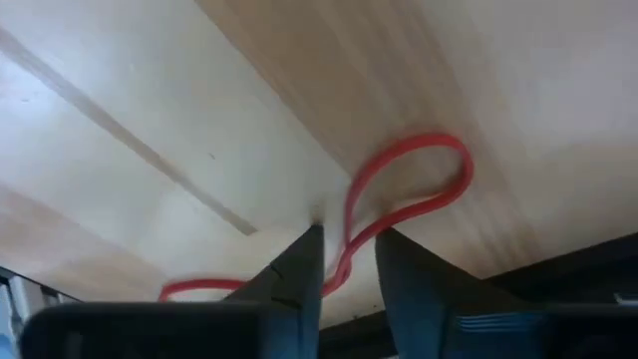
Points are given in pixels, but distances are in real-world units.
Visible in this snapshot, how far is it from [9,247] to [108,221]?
0.04 metres

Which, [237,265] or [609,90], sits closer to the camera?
[609,90]

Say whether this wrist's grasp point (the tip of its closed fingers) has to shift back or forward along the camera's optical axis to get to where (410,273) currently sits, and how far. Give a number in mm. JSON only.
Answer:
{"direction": "back", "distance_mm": 33}

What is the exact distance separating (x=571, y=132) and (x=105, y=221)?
139 millimetres

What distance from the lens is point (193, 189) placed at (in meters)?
0.10

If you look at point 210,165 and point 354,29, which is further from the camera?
point 210,165

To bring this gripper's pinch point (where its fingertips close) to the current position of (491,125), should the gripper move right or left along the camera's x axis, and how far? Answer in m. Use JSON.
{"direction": "right", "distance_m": 0.032}

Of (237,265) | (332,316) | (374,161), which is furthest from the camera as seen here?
(332,316)

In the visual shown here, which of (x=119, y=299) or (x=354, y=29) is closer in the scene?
(x=354, y=29)

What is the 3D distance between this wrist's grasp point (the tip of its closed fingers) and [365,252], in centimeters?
1.0

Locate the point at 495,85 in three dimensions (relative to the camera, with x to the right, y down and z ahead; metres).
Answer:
(0.040, -0.022, 0.073)

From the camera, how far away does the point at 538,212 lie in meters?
0.10

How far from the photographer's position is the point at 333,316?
0.479 ft

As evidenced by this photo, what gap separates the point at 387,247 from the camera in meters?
0.09

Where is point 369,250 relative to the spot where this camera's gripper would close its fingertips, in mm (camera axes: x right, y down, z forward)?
(6, 6, 4)

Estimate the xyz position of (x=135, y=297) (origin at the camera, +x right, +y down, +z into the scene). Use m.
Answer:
(-0.079, 0.049, 0.136)

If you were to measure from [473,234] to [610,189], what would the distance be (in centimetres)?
4.0

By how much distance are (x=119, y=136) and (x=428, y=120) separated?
7.8 centimetres

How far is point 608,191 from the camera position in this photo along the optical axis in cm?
9.5

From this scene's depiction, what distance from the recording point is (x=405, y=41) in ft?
0.22

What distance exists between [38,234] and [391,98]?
0.406 feet

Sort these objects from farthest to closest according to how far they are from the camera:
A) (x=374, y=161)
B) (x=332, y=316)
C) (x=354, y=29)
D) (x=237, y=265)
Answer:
(x=332, y=316), (x=237, y=265), (x=374, y=161), (x=354, y=29)

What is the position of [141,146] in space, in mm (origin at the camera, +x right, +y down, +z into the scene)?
(-47, -9, 85)

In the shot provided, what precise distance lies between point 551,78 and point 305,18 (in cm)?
5.6

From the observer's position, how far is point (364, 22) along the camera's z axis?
64mm

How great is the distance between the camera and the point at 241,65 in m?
0.07

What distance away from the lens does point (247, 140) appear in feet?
0.27
